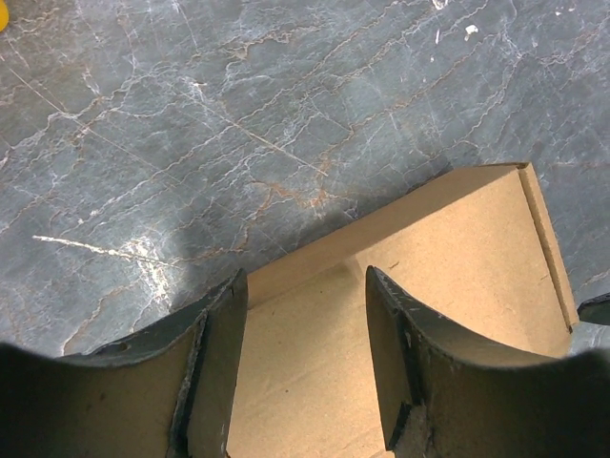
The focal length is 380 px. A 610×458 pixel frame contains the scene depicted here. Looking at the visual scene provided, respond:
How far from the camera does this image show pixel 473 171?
19.7cm

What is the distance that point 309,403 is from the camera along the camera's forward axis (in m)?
0.157

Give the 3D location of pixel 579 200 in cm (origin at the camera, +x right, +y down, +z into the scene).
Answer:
(18.1, -2.0, 24.9)

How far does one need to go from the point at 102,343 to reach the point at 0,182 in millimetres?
86

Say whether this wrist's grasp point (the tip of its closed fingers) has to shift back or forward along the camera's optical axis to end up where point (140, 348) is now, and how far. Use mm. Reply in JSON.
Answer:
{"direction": "back", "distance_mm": 76}

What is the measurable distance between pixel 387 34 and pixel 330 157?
0.246 ft

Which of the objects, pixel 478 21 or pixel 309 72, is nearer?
pixel 309 72

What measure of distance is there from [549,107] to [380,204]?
131 millimetres

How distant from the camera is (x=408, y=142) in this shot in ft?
0.700

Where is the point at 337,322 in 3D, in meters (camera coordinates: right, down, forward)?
(0.011, 0.038, 0.156)

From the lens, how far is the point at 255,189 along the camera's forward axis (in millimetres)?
194

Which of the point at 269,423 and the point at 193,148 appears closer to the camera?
the point at 269,423

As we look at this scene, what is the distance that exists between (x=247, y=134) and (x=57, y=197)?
93 millimetres

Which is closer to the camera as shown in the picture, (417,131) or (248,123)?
(248,123)

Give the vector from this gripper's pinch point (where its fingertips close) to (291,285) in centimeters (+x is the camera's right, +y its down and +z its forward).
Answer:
(-0.6, 0.3, 0.4)

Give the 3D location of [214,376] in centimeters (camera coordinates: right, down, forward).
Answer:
(-2.5, 3.8, 9.6)

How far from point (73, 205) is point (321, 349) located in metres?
0.132

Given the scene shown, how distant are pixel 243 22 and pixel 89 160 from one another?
100 mm

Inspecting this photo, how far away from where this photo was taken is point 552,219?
24.5 cm

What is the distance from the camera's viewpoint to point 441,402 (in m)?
0.064

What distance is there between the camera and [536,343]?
0.600ft

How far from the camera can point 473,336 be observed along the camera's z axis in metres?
0.083

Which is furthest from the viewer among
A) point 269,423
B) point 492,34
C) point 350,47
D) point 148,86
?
point 492,34

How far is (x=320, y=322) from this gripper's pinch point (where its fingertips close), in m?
0.020

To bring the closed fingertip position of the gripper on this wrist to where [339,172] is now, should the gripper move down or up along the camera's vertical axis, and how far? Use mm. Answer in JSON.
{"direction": "up", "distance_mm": 51}

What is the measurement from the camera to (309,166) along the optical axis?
0.656 feet

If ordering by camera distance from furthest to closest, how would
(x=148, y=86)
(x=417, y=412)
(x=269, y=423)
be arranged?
(x=148, y=86) > (x=269, y=423) > (x=417, y=412)
